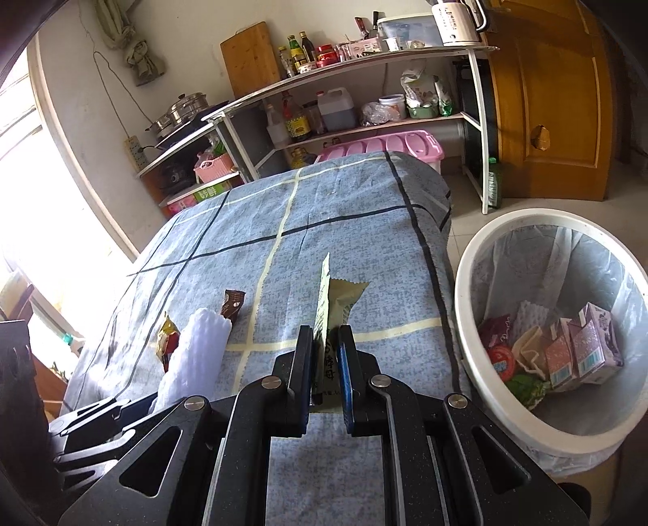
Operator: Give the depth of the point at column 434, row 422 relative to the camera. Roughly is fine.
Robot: 6 centimetres
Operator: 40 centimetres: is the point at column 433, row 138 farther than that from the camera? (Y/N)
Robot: Y
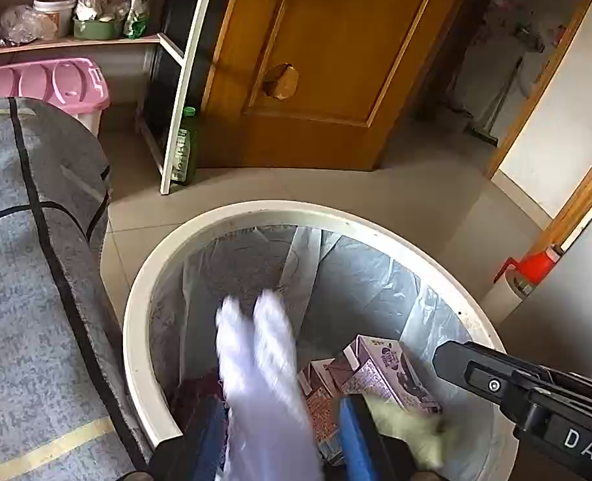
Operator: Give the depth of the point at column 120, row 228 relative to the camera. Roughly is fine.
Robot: 97 centimetres
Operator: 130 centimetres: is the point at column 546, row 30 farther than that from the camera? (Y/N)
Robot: Y
